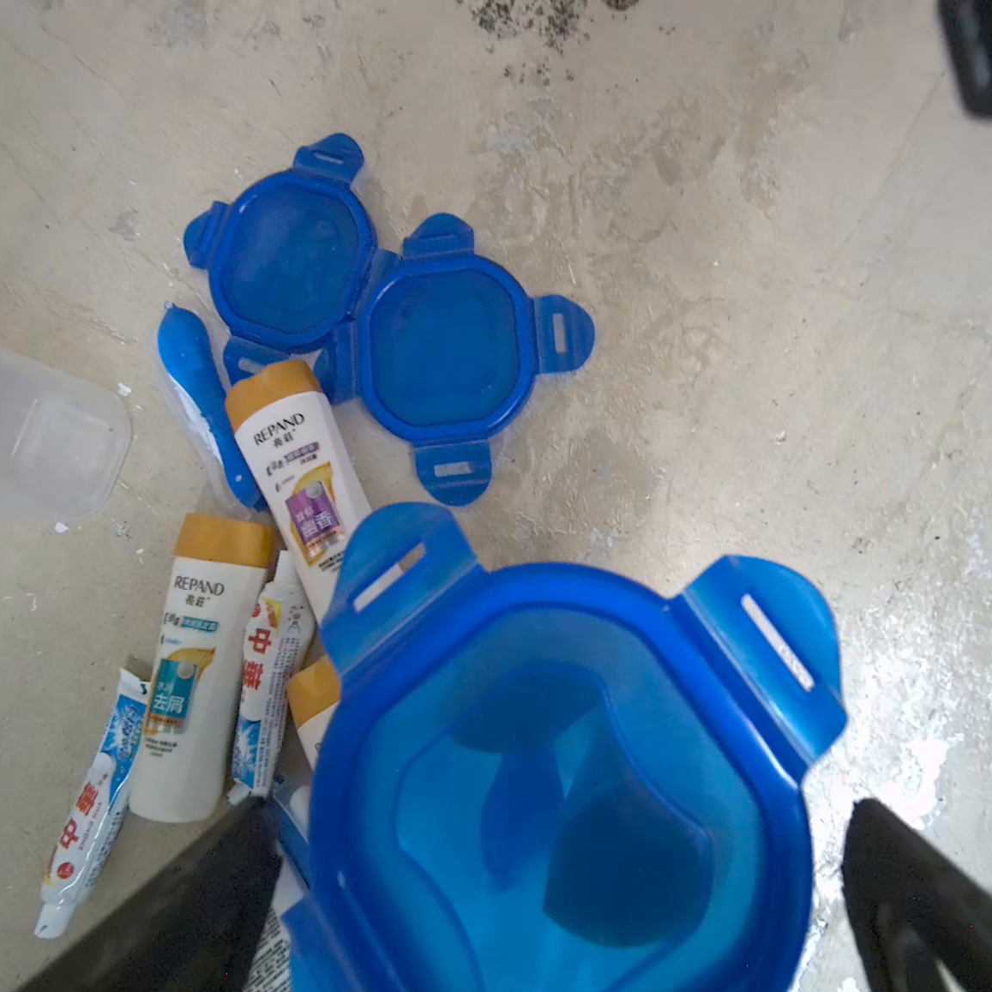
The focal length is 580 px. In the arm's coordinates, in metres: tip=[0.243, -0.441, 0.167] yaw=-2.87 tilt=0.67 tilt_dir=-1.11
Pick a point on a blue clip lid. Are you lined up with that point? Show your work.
Blue clip lid: pixel (560, 866)
Where the gripper would land, going straight down: (561, 829)
Error right in the image ≈ -0.001 m
Error up in the image ≈ -0.006 m
Image right, in the arm's axes = (cos(yaw), sin(yaw)) = (cos(-2.87), sin(-2.87)) = (-0.963, -0.268)
Image up, in the arm's axes = (-sin(yaw), cos(yaw)) = (0.268, -0.963)
Move = error right * image right + error up * image up = -0.001 * (-0.963, -0.268) + (-0.006) * (0.268, -0.963) = (-0.001, 0.006) m
Target = tip + move = (0.243, -0.441) + (-0.001, 0.006) = (0.242, -0.435) m
Distance to move = sqrt((-0.001)^2 + 0.006^2) = 0.006 m
Lined up (within 0.02 m)? 0.006 < 0.02, so yes
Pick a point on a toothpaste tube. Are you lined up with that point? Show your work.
Toothpaste tube: pixel (103, 798)
Where the gripper would land, going straight down: (561, 829)
Error right in the image ≈ -0.223 m
Error up in the image ≈ -0.037 m (measured parallel to the ground, though from here the point appears above the landing spot)
Image right, in the arm's axes = (cos(yaw), sin(yaw)) = (cos(-2.87), sin(-2.87)) = (-0.963, -0.268)
Image up, in the arm's axes = (-sin(yaw), cos(yaw)) = (0.268, -0.963)
Move = error right * image right + error up * image up = -0.223 * (-0.963, -0.268) + (-0.037) * (0.268, -0.963) = (0.205, 0.095) m
Target = tip + move = (0.243, -0.441) + (0.205, 0.095) = (0.448, -0.346) m
Distance to move = sqrt(0.205^2 + 0.095^2) = 0.226 m
Lined up (within 0.02 m)? 0.226 >= 0.02, so no
